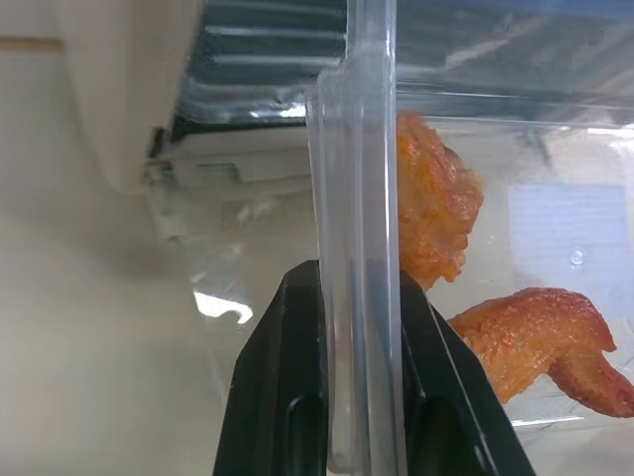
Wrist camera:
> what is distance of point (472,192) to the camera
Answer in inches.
Its depth is about 4 in.
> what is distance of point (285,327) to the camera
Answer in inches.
Its depth is about 3 in.
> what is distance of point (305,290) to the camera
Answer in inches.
Its depth is about 3 in.
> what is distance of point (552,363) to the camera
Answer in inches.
Its depth is about 5 in.
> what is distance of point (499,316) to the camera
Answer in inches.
Its depth is about 4 in.
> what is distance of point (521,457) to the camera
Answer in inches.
Its depth is about 2 in.
